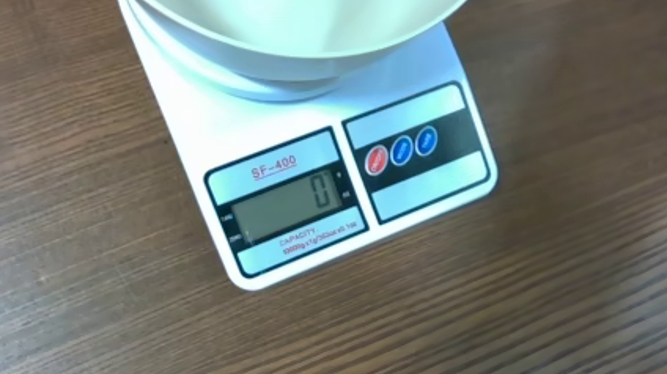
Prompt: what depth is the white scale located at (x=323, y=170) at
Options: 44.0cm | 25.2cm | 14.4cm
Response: 25.2cm

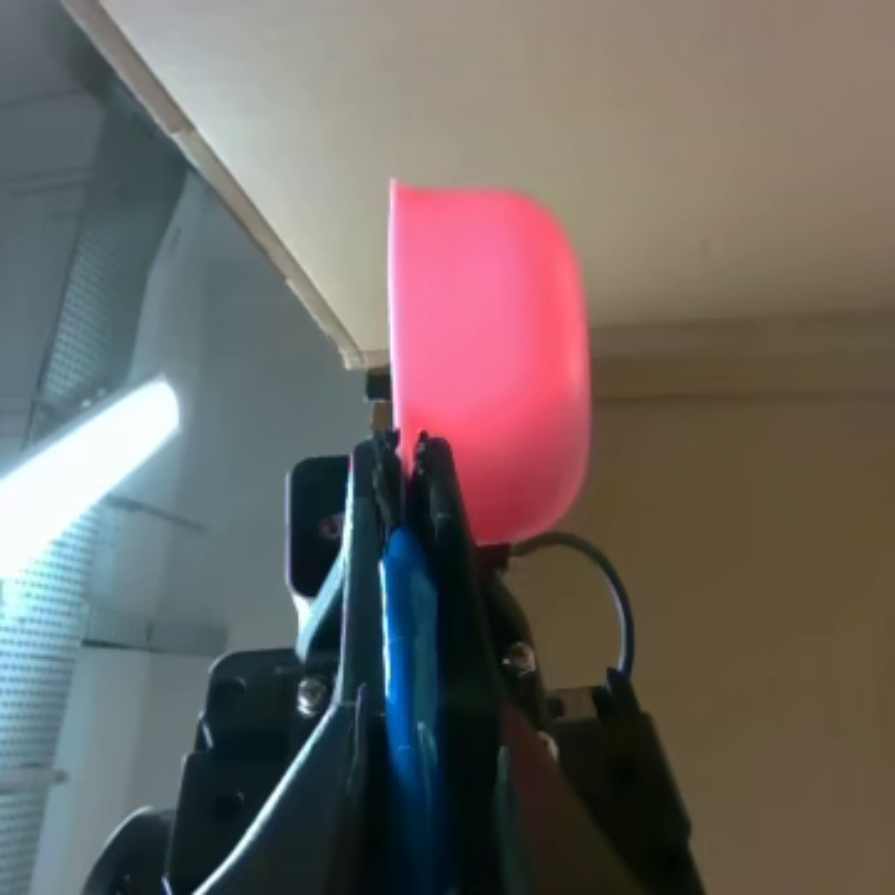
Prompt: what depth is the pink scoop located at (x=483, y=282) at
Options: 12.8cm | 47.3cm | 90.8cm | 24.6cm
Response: 12.8cm

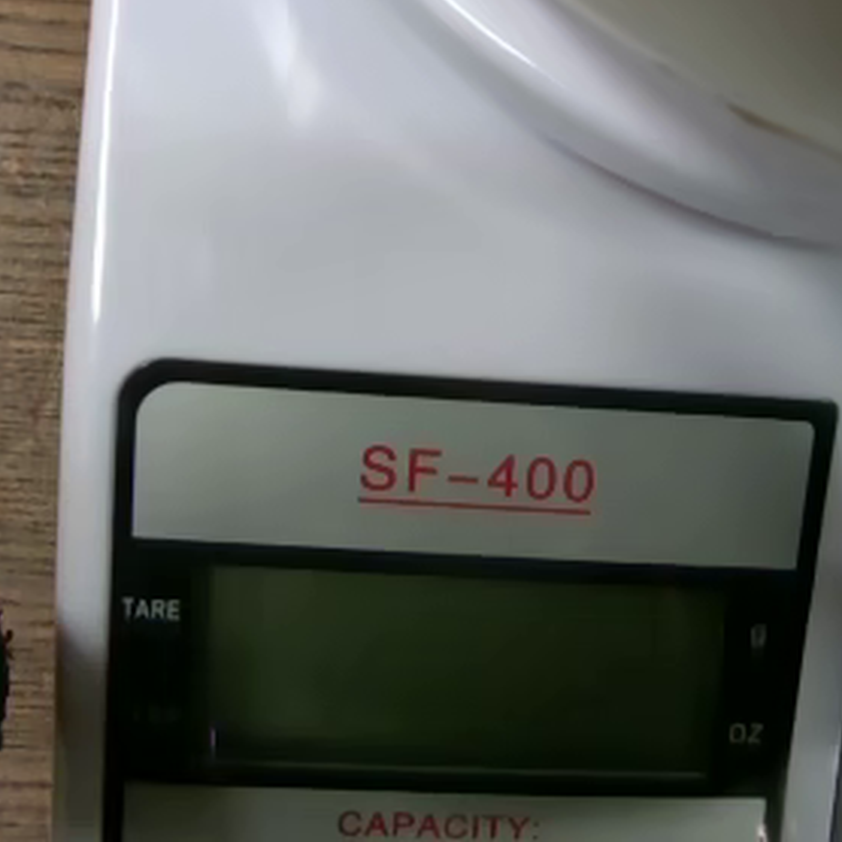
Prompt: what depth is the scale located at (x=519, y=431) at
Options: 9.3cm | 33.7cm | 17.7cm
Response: 9.3cm

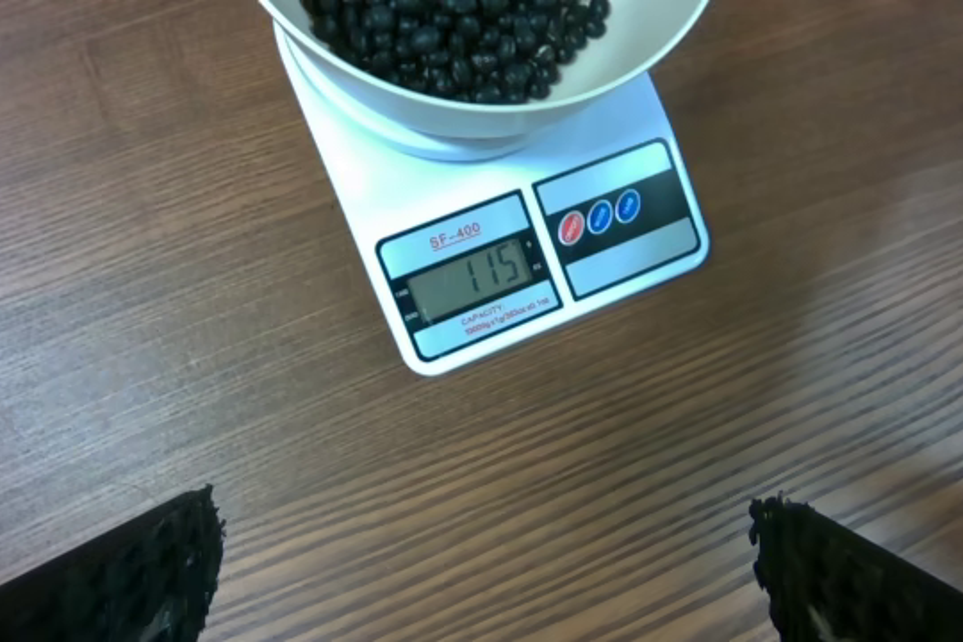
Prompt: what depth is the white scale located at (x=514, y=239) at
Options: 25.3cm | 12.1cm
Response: 25.3cm

